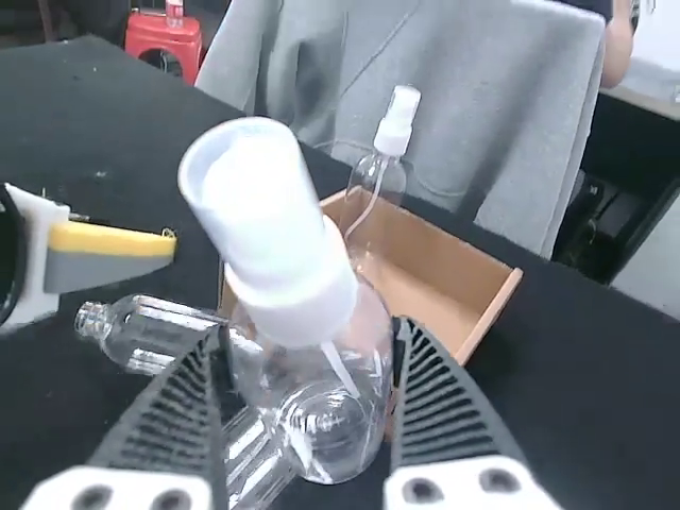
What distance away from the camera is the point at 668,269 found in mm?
1556

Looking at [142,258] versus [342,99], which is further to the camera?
[342,99]

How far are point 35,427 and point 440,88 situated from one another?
541 mm

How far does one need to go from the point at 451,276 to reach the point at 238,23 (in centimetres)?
43.9

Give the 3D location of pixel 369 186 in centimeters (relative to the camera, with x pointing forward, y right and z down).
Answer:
(36.5, 2.7, -4.7)

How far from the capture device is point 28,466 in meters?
0.227

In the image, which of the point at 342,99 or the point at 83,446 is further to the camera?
the point at 342,99

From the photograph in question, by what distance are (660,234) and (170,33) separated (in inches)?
61.70

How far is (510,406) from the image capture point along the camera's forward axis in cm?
31.7

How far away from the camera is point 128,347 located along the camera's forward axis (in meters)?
0.264

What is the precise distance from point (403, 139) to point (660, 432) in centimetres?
26.7

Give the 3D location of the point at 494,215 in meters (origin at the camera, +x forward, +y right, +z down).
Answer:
(0.654, 0.217, -0.045)

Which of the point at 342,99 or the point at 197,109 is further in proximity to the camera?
the point at 342,99

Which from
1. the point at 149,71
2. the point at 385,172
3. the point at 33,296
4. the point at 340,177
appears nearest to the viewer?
the point at 33,296

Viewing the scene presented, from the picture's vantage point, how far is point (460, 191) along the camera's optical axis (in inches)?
26.19

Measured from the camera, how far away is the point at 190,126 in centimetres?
51.8

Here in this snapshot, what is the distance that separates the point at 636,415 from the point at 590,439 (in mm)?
52

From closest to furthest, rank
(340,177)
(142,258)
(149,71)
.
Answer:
(142,258) → (340,177) → (149,71)

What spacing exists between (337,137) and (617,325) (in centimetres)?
42.4

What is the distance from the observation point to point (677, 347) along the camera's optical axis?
40.4 cm

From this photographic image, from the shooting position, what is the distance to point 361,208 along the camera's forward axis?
380 millimetres

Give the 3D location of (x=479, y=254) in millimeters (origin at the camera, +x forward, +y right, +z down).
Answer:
(378, 114, 5)

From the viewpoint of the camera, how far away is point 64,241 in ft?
0.550
